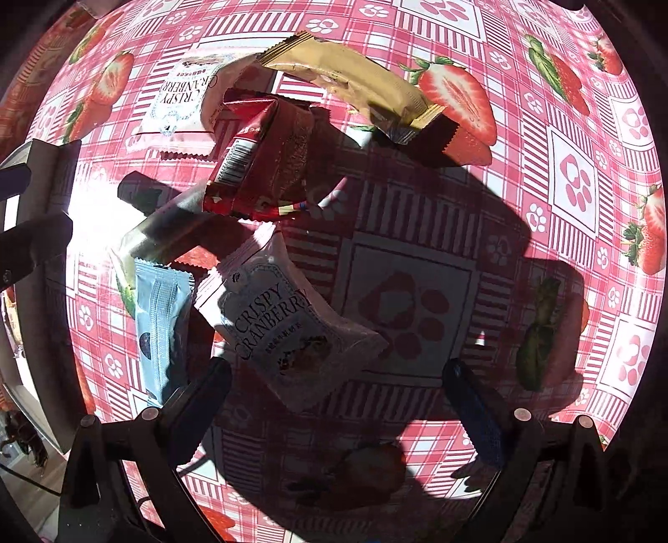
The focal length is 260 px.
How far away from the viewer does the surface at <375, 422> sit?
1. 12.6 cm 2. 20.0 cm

1

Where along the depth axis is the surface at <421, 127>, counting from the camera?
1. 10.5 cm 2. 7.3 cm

1

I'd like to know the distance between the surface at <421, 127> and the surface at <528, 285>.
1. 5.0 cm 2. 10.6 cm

2

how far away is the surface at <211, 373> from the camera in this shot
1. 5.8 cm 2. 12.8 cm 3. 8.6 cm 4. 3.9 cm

3

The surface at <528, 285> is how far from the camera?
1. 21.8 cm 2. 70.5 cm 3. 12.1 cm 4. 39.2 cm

3

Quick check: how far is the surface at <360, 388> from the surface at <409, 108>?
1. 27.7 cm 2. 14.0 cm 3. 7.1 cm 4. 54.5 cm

2

